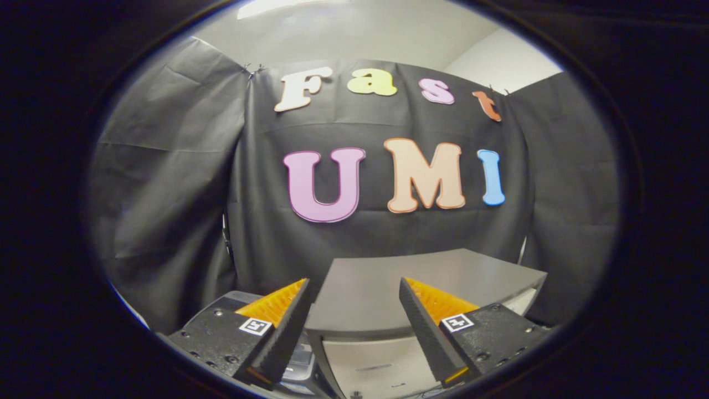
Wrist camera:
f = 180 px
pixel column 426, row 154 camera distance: 61 centimetres
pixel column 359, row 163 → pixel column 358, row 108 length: 27 centimetres
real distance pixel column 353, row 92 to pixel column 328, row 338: 86 centimetres
